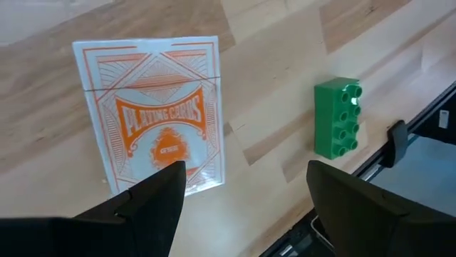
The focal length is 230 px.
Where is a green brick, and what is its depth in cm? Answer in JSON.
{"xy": [338, 117], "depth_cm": 18.7}
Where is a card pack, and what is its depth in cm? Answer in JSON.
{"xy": [154, 113], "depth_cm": 11.8}
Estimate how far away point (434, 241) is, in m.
0.049
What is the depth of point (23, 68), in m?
0.102
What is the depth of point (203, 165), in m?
0.140
